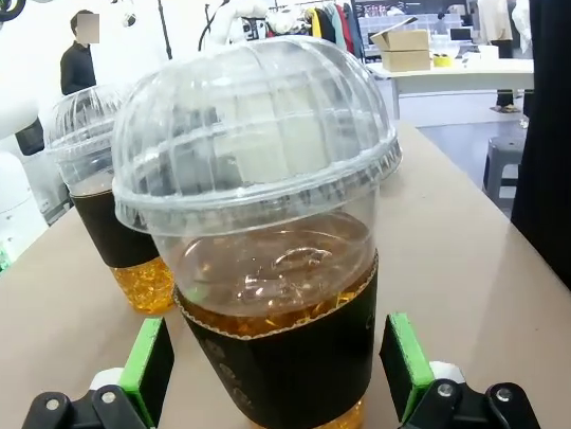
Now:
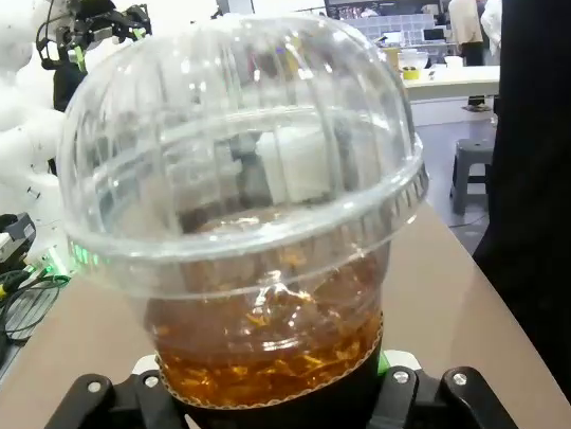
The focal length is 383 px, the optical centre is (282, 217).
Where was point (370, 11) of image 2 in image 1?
[396, 9]
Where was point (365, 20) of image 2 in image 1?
[390, 18]
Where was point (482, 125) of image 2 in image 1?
[511, 126]
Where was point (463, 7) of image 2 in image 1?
[493, 3]
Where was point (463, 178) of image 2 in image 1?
[495, 180]
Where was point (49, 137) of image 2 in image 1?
[2, 108]
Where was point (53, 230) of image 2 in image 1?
[8, 220]
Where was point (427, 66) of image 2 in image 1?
[459, 54]
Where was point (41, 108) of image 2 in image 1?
[2, 76]
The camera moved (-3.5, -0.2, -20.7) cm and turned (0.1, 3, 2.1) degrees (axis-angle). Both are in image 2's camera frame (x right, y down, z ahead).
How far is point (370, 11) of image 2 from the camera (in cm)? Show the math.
Match in image 1: (396, 9)
Lens distortion: too large to triangulate
Estimated depth: about 465.3 cm
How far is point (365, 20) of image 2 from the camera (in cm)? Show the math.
Match in image 1: (390, 18)
Lens distortion: too large to triangulate
Estimated depth: about 472.8 cm
